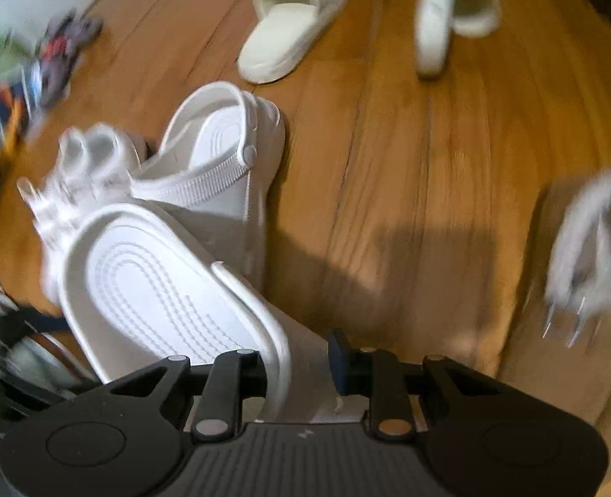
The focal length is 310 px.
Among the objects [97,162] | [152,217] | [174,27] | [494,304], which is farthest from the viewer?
[174,27]

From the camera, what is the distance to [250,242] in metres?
0.240

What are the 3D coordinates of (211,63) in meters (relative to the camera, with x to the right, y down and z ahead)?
(-0.139, -0.278, 0.395)

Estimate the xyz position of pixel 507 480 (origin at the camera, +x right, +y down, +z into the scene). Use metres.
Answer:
(0.034, 0.038, 0.033)

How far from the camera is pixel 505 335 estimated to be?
20.9cm

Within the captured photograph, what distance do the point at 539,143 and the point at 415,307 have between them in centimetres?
21.1

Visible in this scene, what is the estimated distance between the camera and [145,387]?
72 millimetres

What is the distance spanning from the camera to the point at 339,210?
0.279 m

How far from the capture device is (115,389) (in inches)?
2.50

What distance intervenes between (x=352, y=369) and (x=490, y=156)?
0.253 metres

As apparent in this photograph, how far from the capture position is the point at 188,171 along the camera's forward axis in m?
0.203

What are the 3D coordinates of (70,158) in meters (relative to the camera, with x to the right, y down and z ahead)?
(-0.353, -0.140, 0.361)

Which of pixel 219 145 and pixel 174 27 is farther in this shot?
pixel 174 27

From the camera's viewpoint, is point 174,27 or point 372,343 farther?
point 174,27

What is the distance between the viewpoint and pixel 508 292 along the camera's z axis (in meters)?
0.217

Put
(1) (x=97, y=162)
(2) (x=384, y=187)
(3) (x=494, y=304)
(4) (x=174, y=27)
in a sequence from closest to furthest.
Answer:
1. (3) (x=494, y=304)
2. (2) (x=384, y=187)
3. (1) (x=97, y=162)
4. (4) (x=174, y=27)

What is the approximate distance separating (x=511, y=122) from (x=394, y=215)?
0.167 m

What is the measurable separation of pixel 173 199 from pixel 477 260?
239mm

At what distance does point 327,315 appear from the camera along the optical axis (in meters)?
0.258

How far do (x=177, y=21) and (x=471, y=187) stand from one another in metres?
0.630

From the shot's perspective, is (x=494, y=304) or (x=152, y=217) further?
(x=494, y=304)

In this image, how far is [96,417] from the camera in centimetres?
4.9

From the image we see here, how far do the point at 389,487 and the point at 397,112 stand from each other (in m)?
0.314
